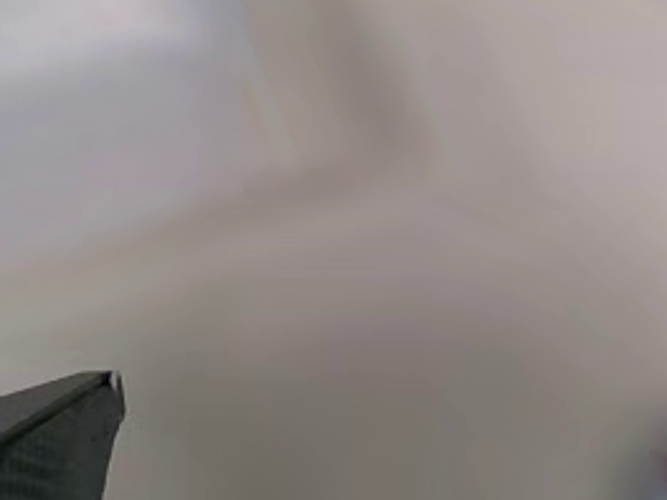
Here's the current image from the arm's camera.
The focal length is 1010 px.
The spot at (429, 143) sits twenty-three centimetres from the camera.
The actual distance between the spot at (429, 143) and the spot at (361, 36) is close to four centimetres.
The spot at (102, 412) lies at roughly ten centimetres from the camera.
